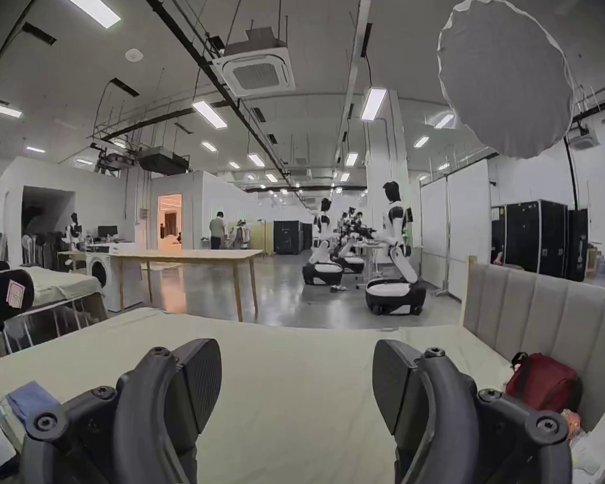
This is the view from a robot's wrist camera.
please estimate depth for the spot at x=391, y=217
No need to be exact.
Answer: about 239 centimetres
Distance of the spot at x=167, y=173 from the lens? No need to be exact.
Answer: about 679 centimetres
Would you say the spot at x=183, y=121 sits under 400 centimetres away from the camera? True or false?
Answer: false
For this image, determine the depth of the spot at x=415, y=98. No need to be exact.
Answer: about 571 centimetres
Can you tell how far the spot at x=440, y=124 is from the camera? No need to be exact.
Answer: about 653 centimetres
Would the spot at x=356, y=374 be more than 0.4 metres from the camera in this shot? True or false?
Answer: true
